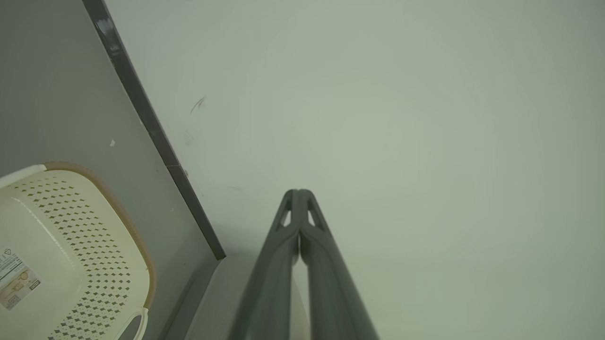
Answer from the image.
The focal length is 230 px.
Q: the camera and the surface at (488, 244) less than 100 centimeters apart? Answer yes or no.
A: Yes.
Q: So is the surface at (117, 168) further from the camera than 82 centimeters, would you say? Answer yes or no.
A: No.
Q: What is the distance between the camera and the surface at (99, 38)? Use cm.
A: About 46.6 centimeters.
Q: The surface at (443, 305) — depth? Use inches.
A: About 34.1 inches.
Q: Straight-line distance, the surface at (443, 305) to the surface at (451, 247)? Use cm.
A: About 35.1 centimeters.
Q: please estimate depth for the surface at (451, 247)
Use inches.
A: About 26.8 inches.
